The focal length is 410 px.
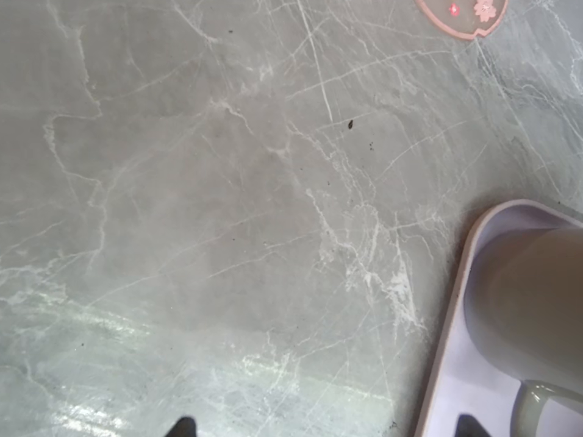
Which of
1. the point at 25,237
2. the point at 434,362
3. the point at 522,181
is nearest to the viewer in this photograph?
the point at 25,237

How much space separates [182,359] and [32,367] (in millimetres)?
60

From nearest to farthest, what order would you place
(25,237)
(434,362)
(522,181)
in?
(25,237) < (434,362) < (522,181)

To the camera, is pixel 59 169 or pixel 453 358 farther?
pixel 453 358

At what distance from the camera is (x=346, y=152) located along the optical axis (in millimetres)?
211

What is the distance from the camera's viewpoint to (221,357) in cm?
19.9

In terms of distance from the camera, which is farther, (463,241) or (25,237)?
(463,241)

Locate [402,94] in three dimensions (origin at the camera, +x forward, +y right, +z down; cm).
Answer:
(21.8, 6.1, -6.3)

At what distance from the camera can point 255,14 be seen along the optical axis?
20.3 cm

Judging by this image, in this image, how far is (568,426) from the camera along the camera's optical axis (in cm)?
23.3

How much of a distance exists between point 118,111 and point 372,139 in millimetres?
123

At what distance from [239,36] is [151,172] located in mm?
75

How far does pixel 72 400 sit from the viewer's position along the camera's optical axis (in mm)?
187

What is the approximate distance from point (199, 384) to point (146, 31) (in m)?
0.155

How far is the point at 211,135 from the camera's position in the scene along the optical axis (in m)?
0.199

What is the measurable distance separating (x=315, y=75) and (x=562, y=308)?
15.1cm

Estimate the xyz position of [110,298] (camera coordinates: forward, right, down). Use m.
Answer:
(0.190, -0.079, 0.033)

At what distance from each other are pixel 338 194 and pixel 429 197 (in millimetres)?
52

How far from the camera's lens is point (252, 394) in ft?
0.661

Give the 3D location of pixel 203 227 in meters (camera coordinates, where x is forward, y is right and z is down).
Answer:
(0.198, -0.040, 0.004)

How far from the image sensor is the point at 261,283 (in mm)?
203

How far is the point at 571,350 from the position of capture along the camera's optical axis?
6.07 inches

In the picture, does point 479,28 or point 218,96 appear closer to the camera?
point 218,96
